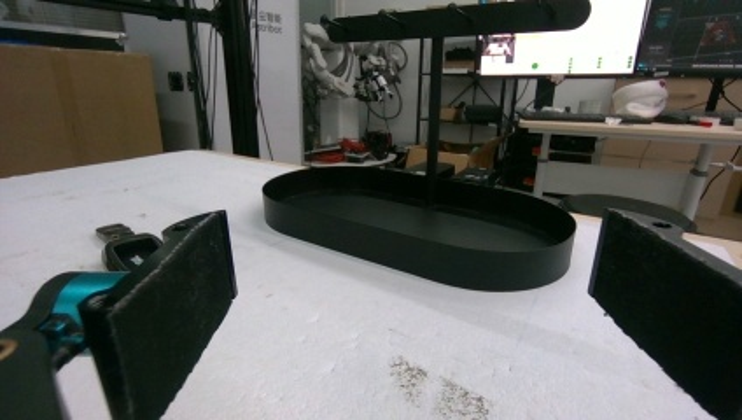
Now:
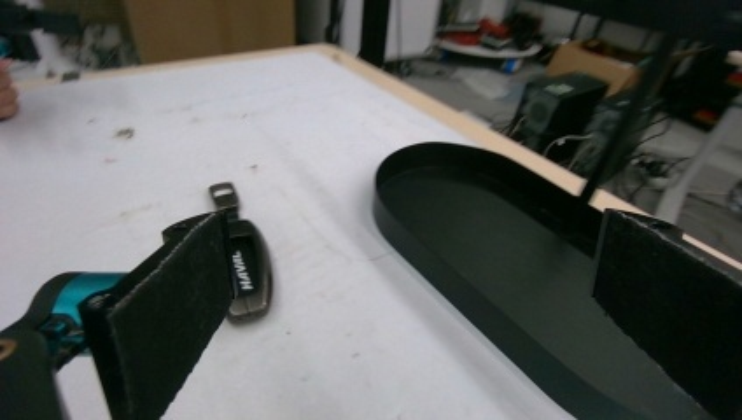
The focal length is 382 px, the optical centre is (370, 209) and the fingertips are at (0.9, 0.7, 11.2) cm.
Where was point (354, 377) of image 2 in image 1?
[270, 306]
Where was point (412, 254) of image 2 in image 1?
[306, 229]
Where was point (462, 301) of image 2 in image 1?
[356, 244]
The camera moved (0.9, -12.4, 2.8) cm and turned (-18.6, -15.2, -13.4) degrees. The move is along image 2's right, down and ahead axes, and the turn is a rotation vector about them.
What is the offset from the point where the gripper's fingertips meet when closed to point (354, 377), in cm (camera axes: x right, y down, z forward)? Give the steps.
Same point in image 1: (270, 306)
Lens distortion: small
Without the rotation = (270, 306) rotated by (18.6, 15.2, 13.4) degrees = (370, 166)
Shift in y = 166 - 377 = -211 px
Pixels from centre = 166 - 209 = -43 px
Depth = (focal length * move down - pixels from centre * move ahead) / shift = (382 * (-12.4) - (-43) * 2.8) / (-211) = (-4736.8 - (-120.4)) / (-211) = -4616.4 / (-211) = 21.9 cm
Right of the camera = (x - centre x) * depth / focal length = (354 - 370) * 21.9 / 382 = -0.9 cm
Down from the camera = (y - centre y) * depth / focal length = (377 - 209) * 21.9 / 382 = 9.6 cm
Offset = (right, down, depth) - fingertips = (-0.9, 9.6, 21.9) - (0.9, 0.7, 11.2) = (-1.8, 8.9, 10.7) cm
Is that point where the fingertips would close? no
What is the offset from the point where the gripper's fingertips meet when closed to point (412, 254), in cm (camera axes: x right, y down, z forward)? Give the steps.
Same point in image 1: (306, 229)
Lens distortion: small
Without the rotation = (306, 229) rotated by (18.6, 15.2, 13.4) degrees = (420, 99)
Shift in y = 99 - 254 = -155 px
Pixels from centre = 99 - 209 = -110 px
Depth = (focal length * move down - pixels from centre * move ahead) / shift = (382 * (-12.4) - (-110) * 2.8) / (-155) = (-4736.8 - (-308)) / (-155) = -4428.8 / (-155) = 28.6 cm
Right of the camera = (x - centre x) * depth / focal length = (412 - 370) * 28.6 / 382 = 3.1 cm
Down from the camera = (y - centre y) * depth / focal length = (254 - 209) * 28.6 / 382 = 3.4 cm
Offset = (right, down, depth) - fingertips = (3.1, 3.4, 28.6) - (0.9, 0.7, 11.2) = (2.2, 2.7, 17.4) cm
Is that point where the fingertips would close? no
